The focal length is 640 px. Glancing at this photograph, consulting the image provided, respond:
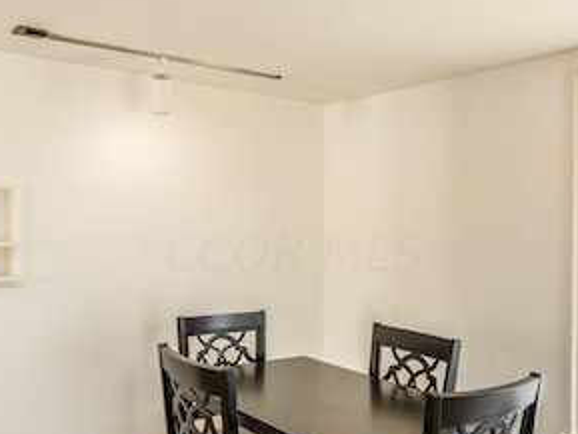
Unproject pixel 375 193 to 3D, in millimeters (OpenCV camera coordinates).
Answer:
(508, -135, 3796)

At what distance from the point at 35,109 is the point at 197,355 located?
142 cm

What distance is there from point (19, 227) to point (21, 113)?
542 mm

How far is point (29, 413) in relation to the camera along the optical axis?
3.08m

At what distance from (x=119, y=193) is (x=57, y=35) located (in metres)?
0.89

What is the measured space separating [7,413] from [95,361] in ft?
1.54

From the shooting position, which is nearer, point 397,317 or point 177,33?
point 177,33

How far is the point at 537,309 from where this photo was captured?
2869 mm

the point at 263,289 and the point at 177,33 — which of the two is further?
the point at 263,289

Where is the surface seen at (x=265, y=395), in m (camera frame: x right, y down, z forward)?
(-0.09, 0.69, 2.43)

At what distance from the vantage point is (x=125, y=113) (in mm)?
3374

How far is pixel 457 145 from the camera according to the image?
10.8 feet

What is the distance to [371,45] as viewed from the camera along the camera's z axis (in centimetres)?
281

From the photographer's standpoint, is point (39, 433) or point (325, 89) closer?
point (39, 433)

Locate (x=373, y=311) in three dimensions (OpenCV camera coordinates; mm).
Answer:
(500, 565, 3785)

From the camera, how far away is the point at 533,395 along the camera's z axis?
5.92 feet

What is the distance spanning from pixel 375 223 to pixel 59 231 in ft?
5.76

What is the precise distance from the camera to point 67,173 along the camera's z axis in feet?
10.5

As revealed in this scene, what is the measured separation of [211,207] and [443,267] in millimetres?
1338

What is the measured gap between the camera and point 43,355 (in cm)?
312

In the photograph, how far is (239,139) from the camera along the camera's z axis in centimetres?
380
